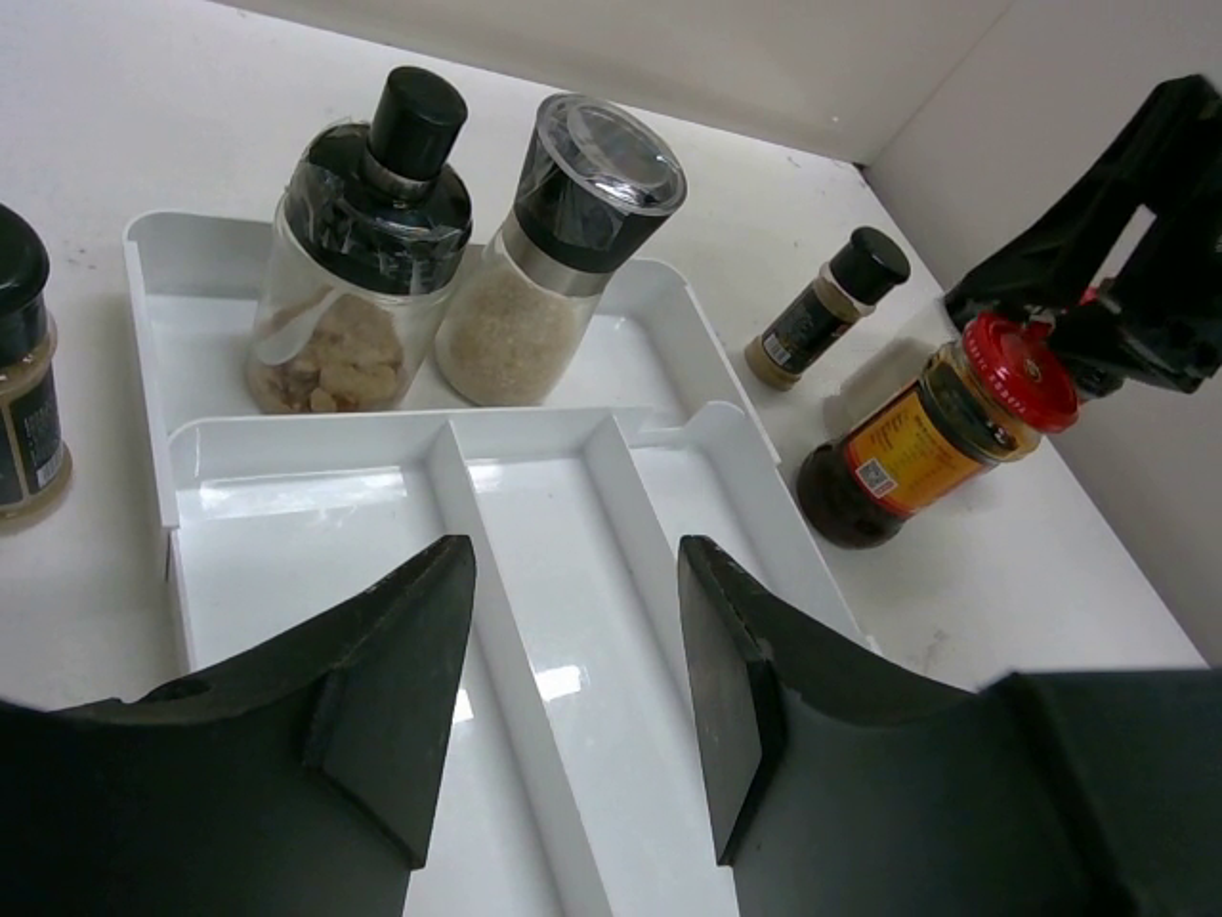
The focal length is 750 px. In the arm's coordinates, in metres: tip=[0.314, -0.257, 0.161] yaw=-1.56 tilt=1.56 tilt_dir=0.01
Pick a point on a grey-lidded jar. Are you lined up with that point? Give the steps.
Grey-lidded jar: at (600, 182)
Going straight down, the gripper lands at: (383, 758)
Gap right in the picture ≈ 0.010 m
Gap up in the picture ≈ 0.157 m
Picture right, in the arm's axes = (cos(yaw), sin(yaw)) = (cos(-1.56), sin(-1.56)) = (0.011, -1.000)
Picture up, in the arm's axes = (-sin(yaw), cos(yaw)) = (1.000, 0.011)
Move = gap right * picture right + gap up * picture up = 0.010 * (0.011, -1.000) + 0.157 * (1.000, 0.011) = (0.157, -0.008) m
Target = tip + move = (0.314, -0.257) + (0.157, -0.008) = (0.471, -0.265) m
Distance to move = sqrt(0.157^2 + (-0.008)^2) = 0.157 m
Lined up (within 0.02 m)? 0.157 >= 0.02, so no
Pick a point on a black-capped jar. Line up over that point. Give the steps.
Black-capped jar: at (35, 463)
Going straight down, the gripper lands at: (383, 758)
Gap right in the picture ≈ -0.124 m
Gap up in the picture ≈ 0.058 m
Picture right, in the arm's axes = (cos(yaw), sin(yaw)) = (cos(-1.56), sin(-1.56)) = (0.011, -1.000)
Picture up, in the arm's axes = (-sin(yaw), cos(yaw)) = (1.000, 0.011)
Move = gap right * picture right + gap up * picture up = -0.124 * (0.011, -1.000) + 0.058 * (1.000, 0.011) = (0.057, 0.125) m
Target = tip + move = (0.314, -0.257) + (0.057, 0.125) = (0.371, -0.132) m
Distance to move = sqrt(0.057^2 + 0.125^2) = 0.137 m
Lined up before moving (within 0.02 m)? 0.137 >= 0.02, so no
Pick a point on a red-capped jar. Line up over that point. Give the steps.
Red-capped jar: at (995, 390)
Going straight down, the gripper lands at: (383, 758)
Gap right in the picture ≈ 0.210 m
Gap up in the picture ≈ 0.153 m
Picture right, in the arm's axes = (cos(yaw), sin(yaw)) = (cos(-1.56), sin(-1.56)) = (0.011, -1.000)
Picture up, in the arm's axes = (-sin(yaw), cos(yaw)) = (1.000, 0.011)
Move = gap right * picture right + gap up * picture up = 0.210 * (0.011, -1.000) + 0.153 * (1.000, 0.011) = (0.155, -0.208) m
Target = tip + move = (0.314, -0.257) + (0.155, -0.208) = (0.469, -0.465) m
Distance to move = sqrt(0.155^2 + (-0.208)^2) = 0.259 m
Lined up before moving (within 0.02 m)? 0.259 >= 0.02, so no
